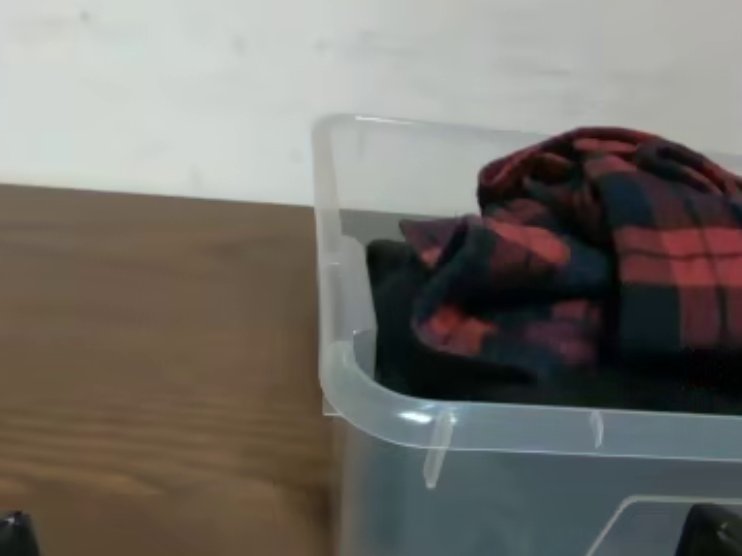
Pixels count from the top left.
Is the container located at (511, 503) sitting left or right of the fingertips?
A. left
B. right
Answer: B. right
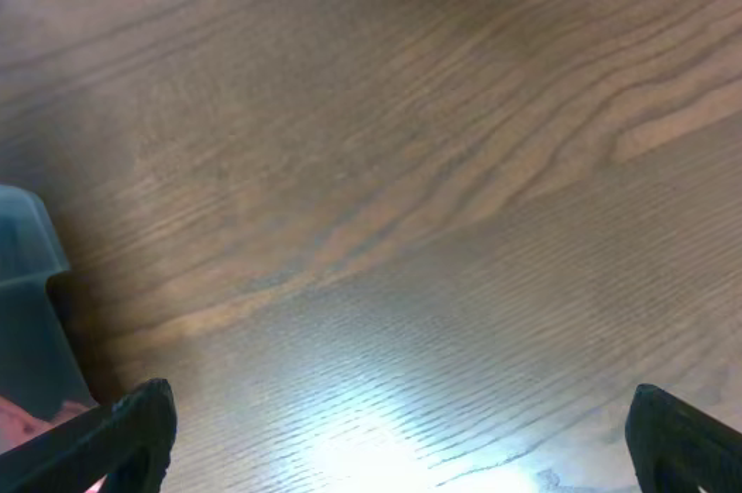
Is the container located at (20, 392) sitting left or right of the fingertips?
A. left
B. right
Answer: A. left
